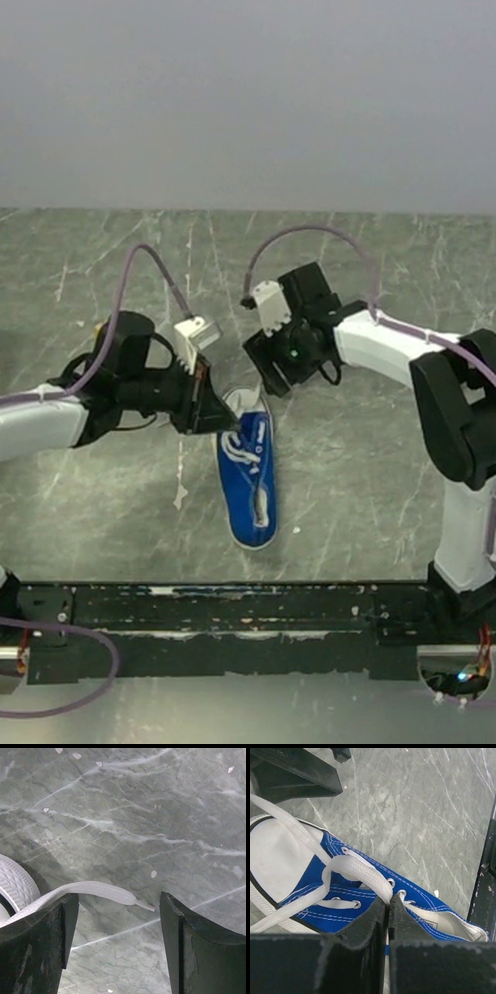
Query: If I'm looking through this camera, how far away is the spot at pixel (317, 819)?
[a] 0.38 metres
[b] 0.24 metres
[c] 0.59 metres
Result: b
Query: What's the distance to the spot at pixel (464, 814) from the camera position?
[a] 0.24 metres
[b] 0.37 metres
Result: b
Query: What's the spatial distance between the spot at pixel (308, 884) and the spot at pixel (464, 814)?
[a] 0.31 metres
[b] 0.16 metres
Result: a
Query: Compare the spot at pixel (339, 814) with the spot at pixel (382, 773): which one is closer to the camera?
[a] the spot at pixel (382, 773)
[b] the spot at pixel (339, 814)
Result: b
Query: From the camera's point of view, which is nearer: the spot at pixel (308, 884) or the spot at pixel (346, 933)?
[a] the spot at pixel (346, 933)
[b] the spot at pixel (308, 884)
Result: a
